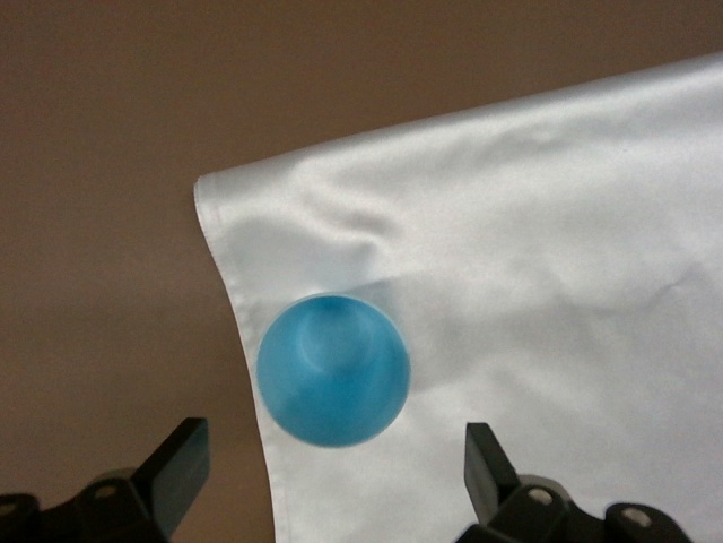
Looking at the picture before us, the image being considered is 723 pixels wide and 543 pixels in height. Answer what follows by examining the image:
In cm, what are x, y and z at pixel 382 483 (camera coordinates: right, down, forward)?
(1.2, 14.1, 29.8)

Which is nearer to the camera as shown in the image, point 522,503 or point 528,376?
point 522,503

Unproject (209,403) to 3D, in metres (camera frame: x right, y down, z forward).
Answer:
(-0.109, 0.089, 0.307)

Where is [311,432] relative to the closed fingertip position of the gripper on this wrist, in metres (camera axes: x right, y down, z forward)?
(-0.017, 0.017, 0.057)

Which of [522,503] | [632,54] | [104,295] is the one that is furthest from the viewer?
[104,295]

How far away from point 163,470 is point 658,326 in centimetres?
29.4

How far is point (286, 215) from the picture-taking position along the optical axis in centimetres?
28.1

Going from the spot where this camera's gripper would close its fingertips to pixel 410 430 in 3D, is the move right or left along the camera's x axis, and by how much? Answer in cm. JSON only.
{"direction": "right", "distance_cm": 4.1}

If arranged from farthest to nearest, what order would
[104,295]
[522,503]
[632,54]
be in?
1. [104,295]
2. [632,54]
3. [522,503]

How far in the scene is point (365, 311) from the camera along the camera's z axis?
0.29 m

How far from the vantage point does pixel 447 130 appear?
0.28 metres

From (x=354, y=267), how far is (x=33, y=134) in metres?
0.24

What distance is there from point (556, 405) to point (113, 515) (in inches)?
10.46

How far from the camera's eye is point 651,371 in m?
0.28

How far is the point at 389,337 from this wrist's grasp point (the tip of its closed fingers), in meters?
0.13

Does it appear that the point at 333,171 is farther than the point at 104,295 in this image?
No

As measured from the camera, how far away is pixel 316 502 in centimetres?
30.2

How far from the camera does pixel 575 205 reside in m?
0.28

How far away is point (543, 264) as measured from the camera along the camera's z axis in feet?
0.92

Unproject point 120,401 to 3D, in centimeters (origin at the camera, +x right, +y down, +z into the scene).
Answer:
(-17.5, 8.9, 31.1)

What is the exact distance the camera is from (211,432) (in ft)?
1.01

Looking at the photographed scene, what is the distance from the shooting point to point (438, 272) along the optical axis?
0.28 metres

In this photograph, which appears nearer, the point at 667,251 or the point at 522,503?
the point at 522,503

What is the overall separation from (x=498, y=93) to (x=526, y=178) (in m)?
0.06

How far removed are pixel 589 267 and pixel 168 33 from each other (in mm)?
316

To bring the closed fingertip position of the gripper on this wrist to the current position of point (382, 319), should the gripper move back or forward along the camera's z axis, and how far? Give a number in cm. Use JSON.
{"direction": "forward", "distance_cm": 12.6}

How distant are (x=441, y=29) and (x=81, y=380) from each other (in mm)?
344
